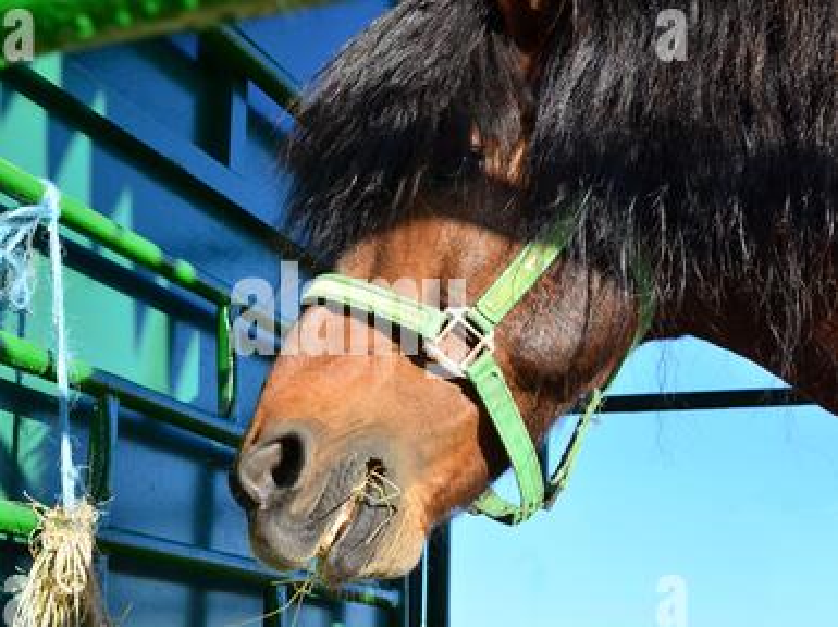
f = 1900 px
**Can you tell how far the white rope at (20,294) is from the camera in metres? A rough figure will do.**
1.9

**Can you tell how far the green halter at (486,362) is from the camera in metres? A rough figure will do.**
1.8

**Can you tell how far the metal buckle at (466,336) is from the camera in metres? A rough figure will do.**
1.8

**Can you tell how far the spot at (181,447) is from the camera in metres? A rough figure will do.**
2.2

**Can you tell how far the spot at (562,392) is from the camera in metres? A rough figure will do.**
1.9

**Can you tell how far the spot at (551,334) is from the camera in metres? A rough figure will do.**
1.8

